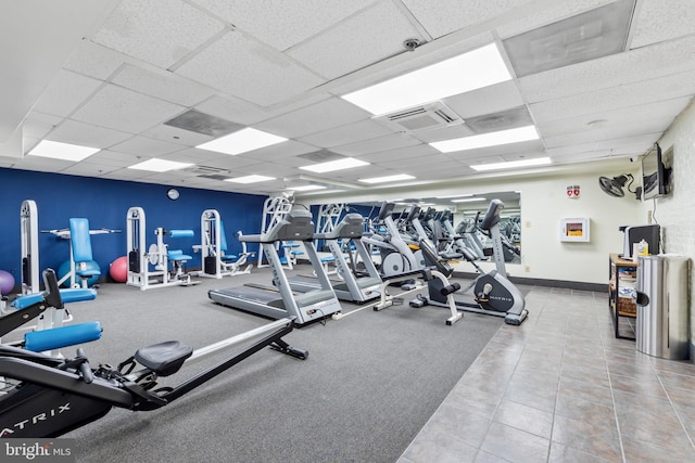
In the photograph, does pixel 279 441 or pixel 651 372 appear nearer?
pixel 279 441

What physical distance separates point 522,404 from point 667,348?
186cm

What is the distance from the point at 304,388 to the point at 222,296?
2.93m

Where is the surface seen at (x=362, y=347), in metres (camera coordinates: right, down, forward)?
(0.15, 1.17, 3.11)

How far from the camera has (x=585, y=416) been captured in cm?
194

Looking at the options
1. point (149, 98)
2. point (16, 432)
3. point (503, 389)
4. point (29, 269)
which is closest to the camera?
point (16, 432)

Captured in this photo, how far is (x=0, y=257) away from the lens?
18.7ft

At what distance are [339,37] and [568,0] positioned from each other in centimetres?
123

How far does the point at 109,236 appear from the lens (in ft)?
23.4

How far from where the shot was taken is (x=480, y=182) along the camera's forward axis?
693 centimetres

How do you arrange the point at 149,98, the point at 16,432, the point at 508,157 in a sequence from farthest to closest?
the point at 508,157 > the point at 149,98 > the point at 16,432

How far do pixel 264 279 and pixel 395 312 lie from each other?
397cm

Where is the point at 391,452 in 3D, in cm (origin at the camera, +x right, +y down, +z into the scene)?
(23, 118, 164)

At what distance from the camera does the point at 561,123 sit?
137 inches

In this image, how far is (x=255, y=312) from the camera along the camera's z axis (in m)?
4.26

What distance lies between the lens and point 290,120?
339 centimetres

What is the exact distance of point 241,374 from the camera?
2.54 metres

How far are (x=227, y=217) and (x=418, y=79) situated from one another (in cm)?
819

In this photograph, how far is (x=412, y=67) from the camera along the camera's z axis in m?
2.29

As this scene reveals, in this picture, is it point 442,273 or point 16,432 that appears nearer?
point 16,432

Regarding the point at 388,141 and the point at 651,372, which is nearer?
the point at 651,372

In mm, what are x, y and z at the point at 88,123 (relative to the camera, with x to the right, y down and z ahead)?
(-2834, -1188, 3379)

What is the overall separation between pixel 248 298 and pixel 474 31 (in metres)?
4.11
